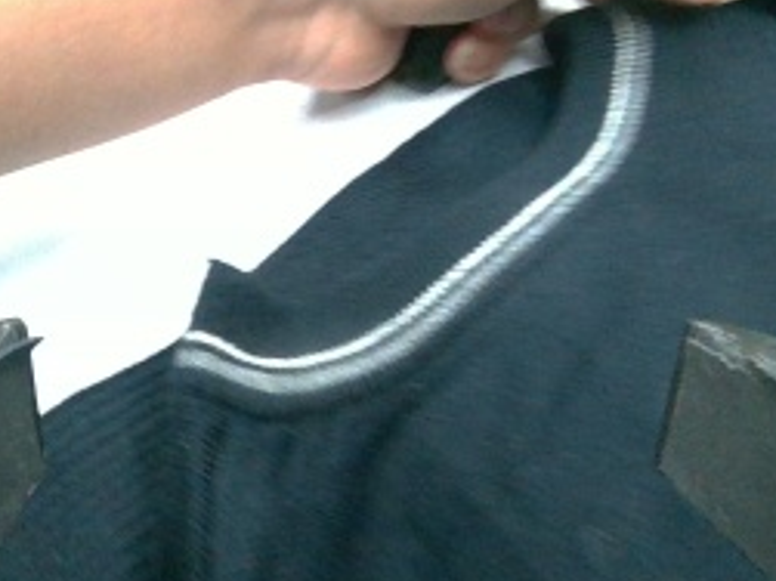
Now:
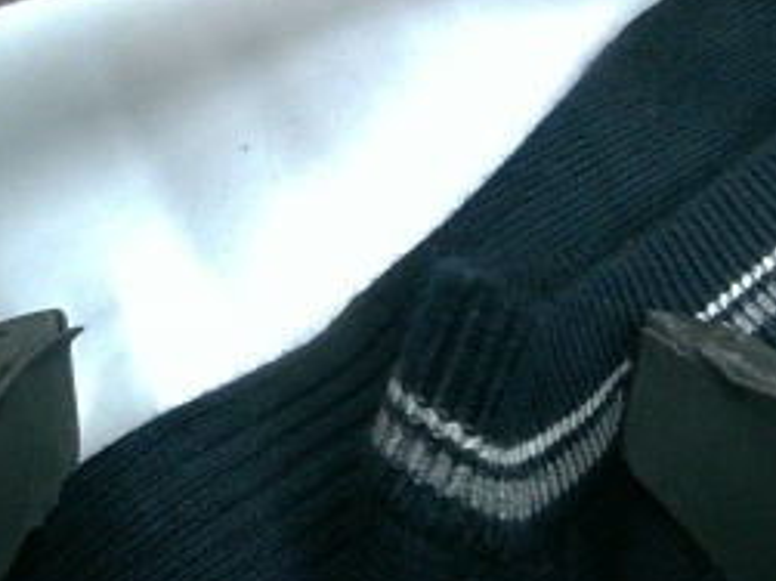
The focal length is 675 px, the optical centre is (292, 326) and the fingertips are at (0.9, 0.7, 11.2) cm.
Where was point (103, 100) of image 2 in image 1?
[63, 242]
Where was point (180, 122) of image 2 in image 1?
[111, 250]
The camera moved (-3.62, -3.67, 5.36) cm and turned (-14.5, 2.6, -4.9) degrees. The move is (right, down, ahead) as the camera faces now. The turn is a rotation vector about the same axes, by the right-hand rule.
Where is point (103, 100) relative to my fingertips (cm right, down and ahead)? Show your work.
Same point in image 1: (63, 242)
Lens distortion: small
Corrected for the turn = (63, 242) rotated by (14.5, -2.6, 4.9) degrees = (27, 33)
Parallax in x = 27 - 103 = -76 px
Pixels from centre = 27 - 292 = -265 px
Depth = (focal length * move right - pixels from centre * move ahead) / parallax = (675 * (-3.62) - (-265) * 5.36) / (-76) = (-2443.5 - (-1420.4)) / (-76) = -1023.1 / (-76) = 13.5 cm
Right of the camera = (x - centre x) * depth / focal length = (103 - 292) * 13.5 / 675 = -3.8 cm
Down from the camera = (y - centre y) * depth / focal length = (100 - 326) * 13.5 / 675 = -4.5 cm
From the fingertips = (right, down, depth) - fingertips = (-3.8, -4.5, 13.5) - (0.9, 0.7, 11.2) = (-4.7, -5.2, 2.3) cm
If I closed now, would that point be between the fingertips? no
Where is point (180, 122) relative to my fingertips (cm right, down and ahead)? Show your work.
Same point in image 1: (111, 250)
Lens distortion: small
Corrected for the turn = (111, 250) rotated by (14.5, -2.6, 4.9) degrees = (80, 47)
Parallax in x = 80 - 180 = -100 px
Pixels from centre = 80 - 292 = -212 px
Depth = (focal length * move right - pixels from centre * move ahead) / parallax = (675 * (-3.62) - (-212) * 5.36) / (-100) = (-2443.5 - (-1136.32)) / (-100) = -1307.18 / (-100) = 13.1 cm
Right of the camera = (x - centre x) * depth / focal length = (180 - 292) * 13.1 / 675 = -2.2 cm
Down from the camera = (y - centre y) * depth / focal length = (122 - 326) * 13.1 / 675 = -4.0 cm
From the fingertips = (right, down, depth) - fingertips = (-2.2, -4.0, 13.1) - (0.9, 0.7, 11.2) = (-3.1, -4.7, 1.9) cm
If I closed now, would that point be between the fingertips? no
